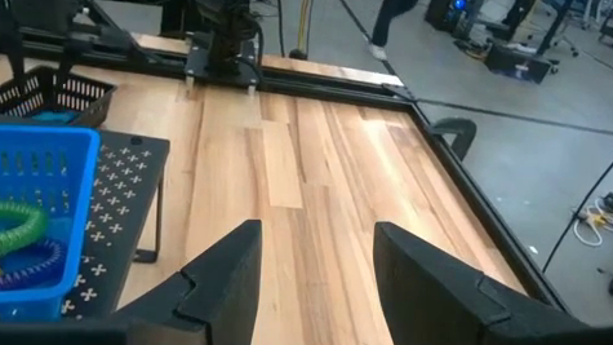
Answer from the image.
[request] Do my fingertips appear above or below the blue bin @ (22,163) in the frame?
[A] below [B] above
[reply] [A]
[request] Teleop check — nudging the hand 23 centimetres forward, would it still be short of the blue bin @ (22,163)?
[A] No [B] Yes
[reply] [A]
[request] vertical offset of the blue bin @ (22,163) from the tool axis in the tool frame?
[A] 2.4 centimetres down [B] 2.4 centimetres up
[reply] [A]
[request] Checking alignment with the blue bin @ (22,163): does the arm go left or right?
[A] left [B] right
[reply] [A]
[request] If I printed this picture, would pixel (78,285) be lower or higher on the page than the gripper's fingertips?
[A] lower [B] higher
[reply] [A]
